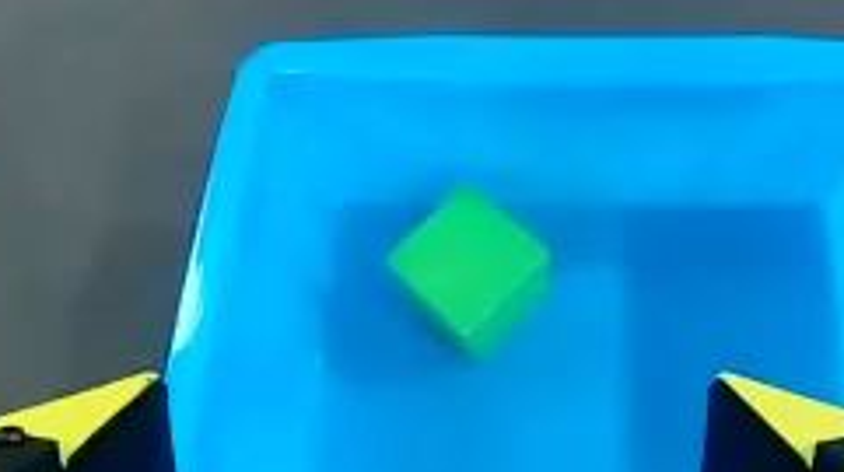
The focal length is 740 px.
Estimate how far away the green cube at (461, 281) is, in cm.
18.9
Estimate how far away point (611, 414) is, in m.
0.18
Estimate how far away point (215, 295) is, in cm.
14.5
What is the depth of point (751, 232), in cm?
20.3
